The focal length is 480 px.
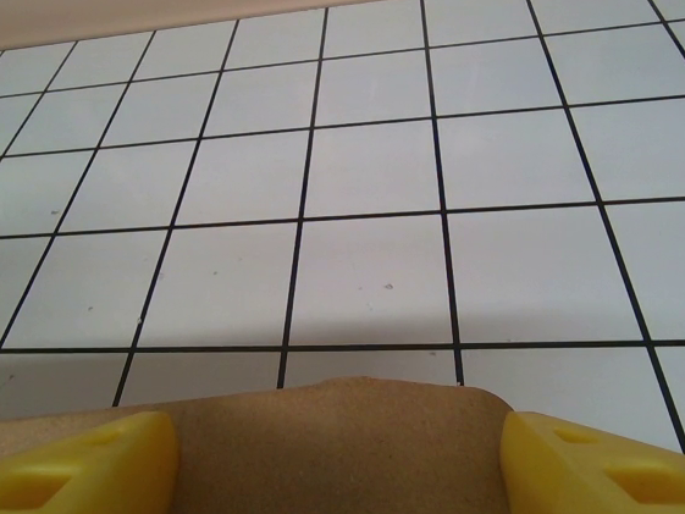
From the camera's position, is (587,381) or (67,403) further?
(67,403)

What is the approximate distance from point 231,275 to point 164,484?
0.241 meters

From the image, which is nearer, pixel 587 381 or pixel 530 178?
pixel 587 381

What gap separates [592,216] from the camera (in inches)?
12.32

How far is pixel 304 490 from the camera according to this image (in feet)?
0.290

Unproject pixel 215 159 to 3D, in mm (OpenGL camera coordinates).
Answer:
(-106, 81, -398)

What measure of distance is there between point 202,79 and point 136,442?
17.90 inches

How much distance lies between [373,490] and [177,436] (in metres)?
0.039

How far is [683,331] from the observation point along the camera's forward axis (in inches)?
10.27

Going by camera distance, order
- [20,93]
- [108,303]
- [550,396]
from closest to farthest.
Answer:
[550,396] → [108,303] → [20,93]

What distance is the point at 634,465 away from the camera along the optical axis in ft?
0.231

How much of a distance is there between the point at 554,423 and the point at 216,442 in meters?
0.062

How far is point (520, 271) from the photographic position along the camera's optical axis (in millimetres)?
296

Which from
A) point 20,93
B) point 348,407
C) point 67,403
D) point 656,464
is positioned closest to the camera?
point 656,464

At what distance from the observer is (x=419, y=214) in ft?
1.094

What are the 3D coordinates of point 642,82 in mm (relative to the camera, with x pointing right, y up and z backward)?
(233, 135, -381)

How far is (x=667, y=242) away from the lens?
0.295 m

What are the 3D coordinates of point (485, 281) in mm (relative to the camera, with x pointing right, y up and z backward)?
(86, -15, -295)

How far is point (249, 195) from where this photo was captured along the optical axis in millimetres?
367

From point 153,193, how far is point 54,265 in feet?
0.299

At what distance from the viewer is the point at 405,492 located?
89 millimetres

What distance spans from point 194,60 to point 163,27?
98 millimetres
